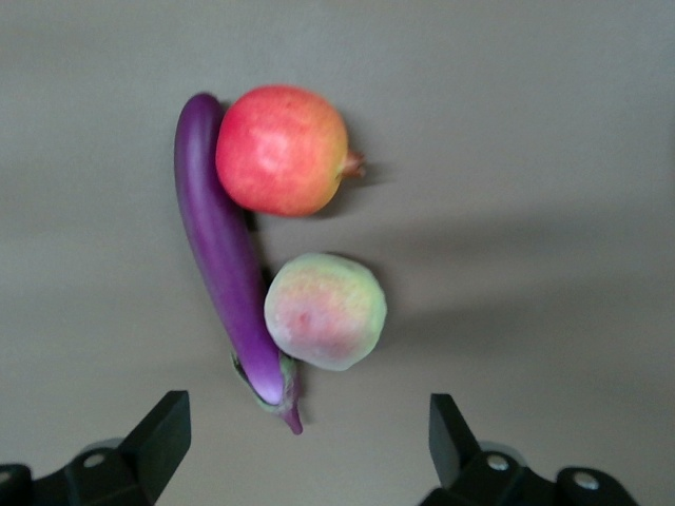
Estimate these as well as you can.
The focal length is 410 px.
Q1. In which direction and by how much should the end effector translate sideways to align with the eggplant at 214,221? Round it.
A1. 3 inches to the left or so.

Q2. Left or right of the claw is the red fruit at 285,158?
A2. Left.

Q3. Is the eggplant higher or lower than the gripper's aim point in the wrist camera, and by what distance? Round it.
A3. Shift 3 inches up to line up.

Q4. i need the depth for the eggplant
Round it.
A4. Roughly 10 inches from the viewpoint.

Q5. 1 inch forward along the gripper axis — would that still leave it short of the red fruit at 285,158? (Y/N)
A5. Y

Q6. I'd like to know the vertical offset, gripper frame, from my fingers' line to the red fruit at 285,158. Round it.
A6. Roughly 4 inches up.

